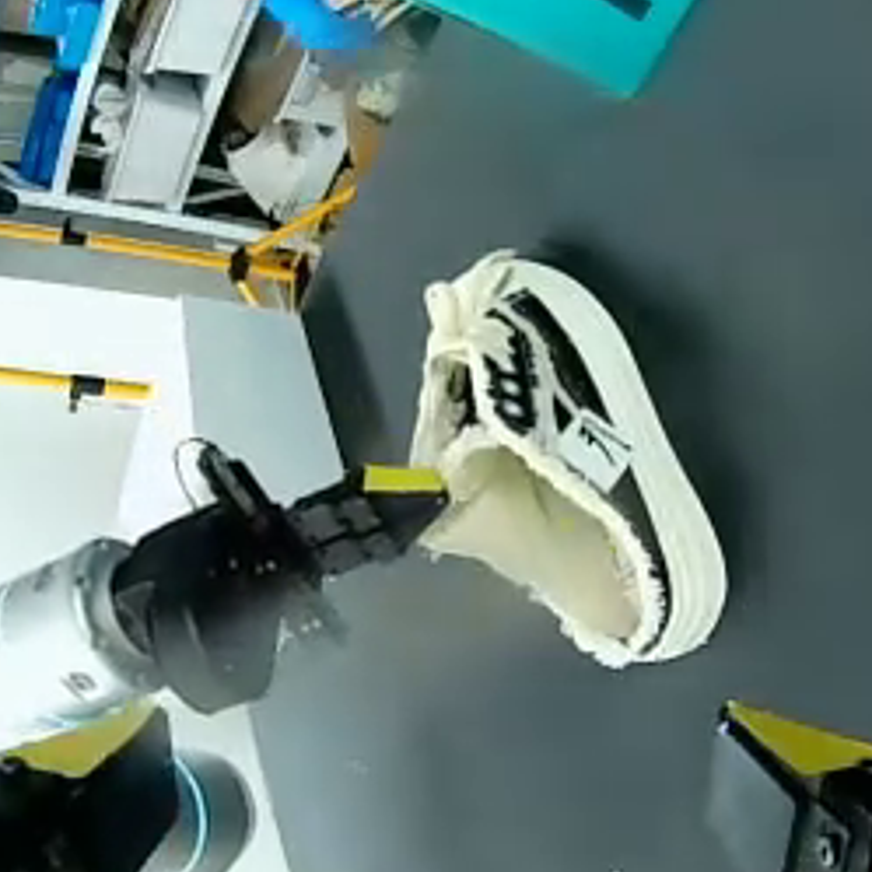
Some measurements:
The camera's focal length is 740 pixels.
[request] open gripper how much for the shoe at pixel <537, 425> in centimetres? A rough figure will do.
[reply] 12 cm
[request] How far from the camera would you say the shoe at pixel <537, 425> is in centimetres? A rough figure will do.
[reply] 34 cm
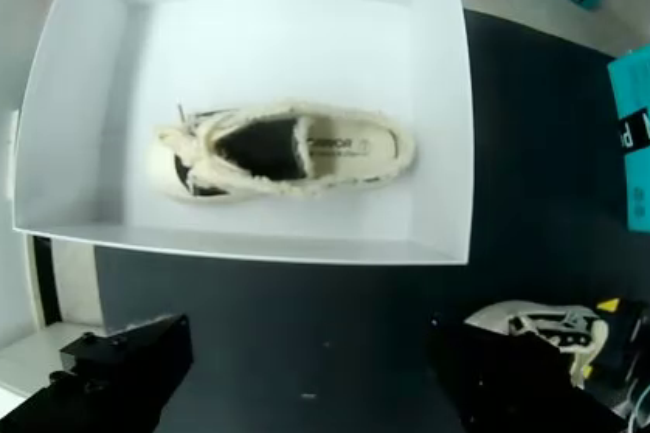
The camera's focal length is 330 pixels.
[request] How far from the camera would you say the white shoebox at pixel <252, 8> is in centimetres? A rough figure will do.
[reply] 34 cm
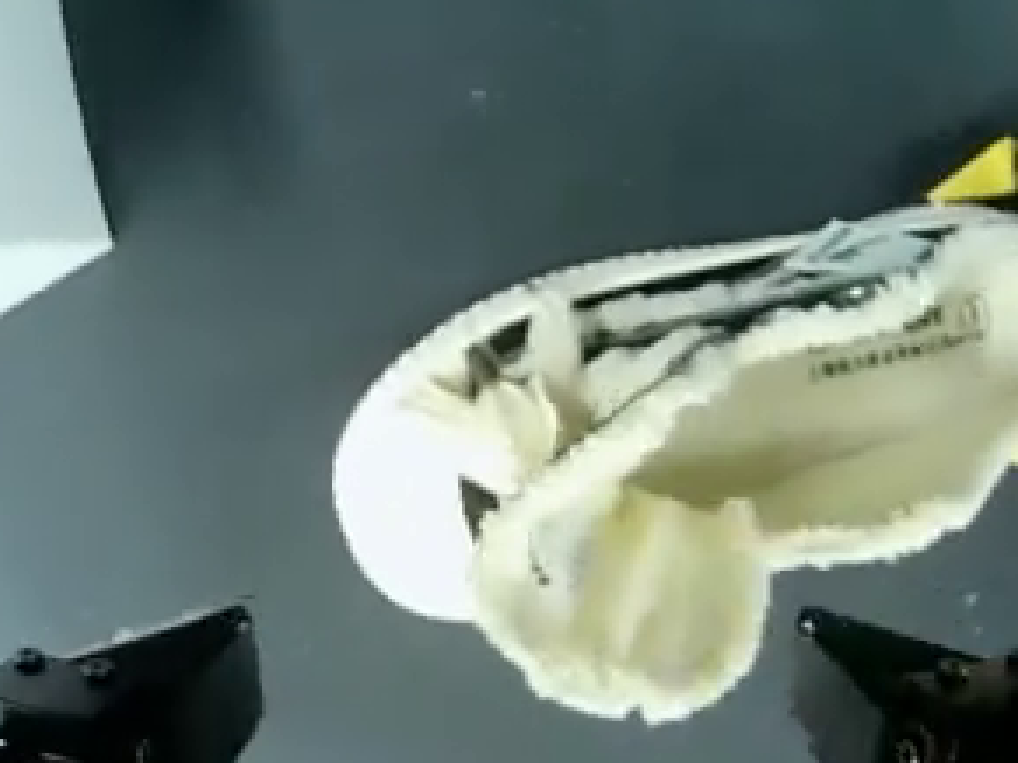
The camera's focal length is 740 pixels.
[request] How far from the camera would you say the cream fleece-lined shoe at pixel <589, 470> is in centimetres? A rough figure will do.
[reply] 17 cm
